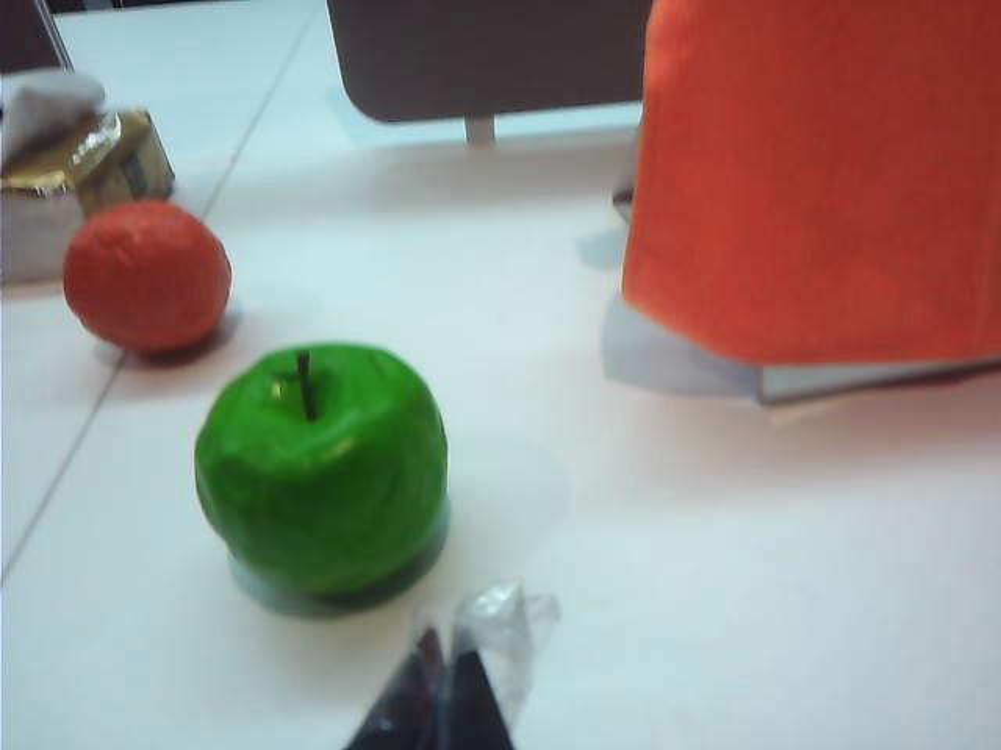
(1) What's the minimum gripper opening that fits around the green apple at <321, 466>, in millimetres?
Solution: Just about 78 mm.
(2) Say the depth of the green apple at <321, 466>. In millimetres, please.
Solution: About 206 mm.
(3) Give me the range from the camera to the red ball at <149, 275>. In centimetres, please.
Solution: Close to 32.8 cm.
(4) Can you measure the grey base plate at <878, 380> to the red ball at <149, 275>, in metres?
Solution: That's roughly 0.330 m.
